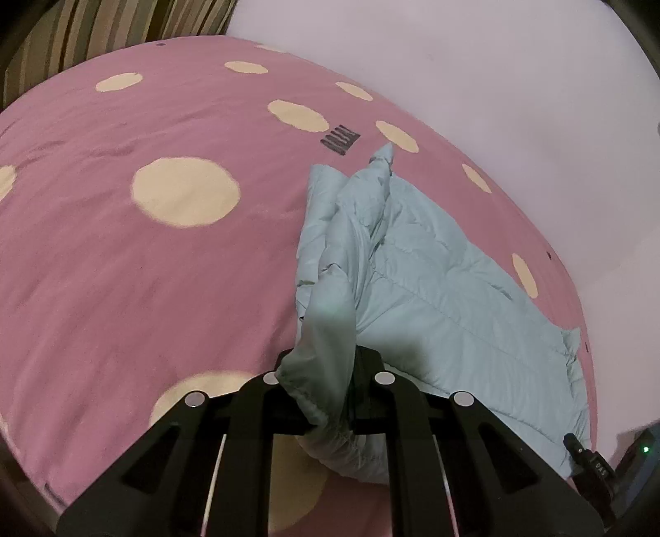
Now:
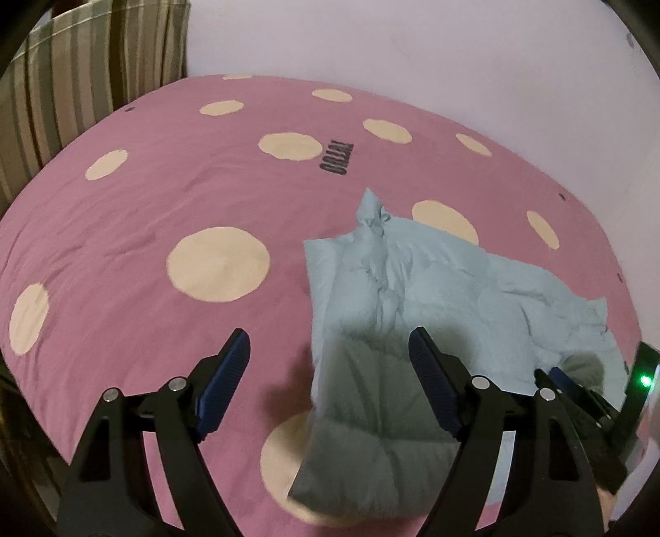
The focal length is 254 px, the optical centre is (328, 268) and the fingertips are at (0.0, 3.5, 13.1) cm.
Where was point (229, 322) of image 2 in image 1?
[168, 249]
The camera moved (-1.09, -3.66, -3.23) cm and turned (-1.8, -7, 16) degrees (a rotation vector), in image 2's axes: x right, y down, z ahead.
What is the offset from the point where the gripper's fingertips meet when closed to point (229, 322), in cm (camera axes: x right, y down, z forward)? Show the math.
Same point in image 1: (168, 249)
Lens distortion: noticeable, but triangulation still works here
Corrected for the turn = (168, 249) rotated by (1.8, 7, -16) degrees = (208, 280)
Parallax in y = 280 - 322 = -42 px
Pixels from centre = 280 - 268 = 12 px
Depth = (focal length · move down - pixels from centre · move ahead) / parallax = (254 · (-3.66) - 12 · (-3.23)) / (-42) = (-929.64 - (-38.76)) / (-42) = -890.88 / (-42) = 21.2 cm
Right of the camera ≈ -8.8 cm
Down from the camera ≈ 4.9 cm
Offset = (right, down, depth) - fingertips = (-8.8, 4.9, 21.2) - (0.0, 3.5, 13.1) = (-8.8, 1.4, 8.1) cm
Is that point where the fingertips would close? no
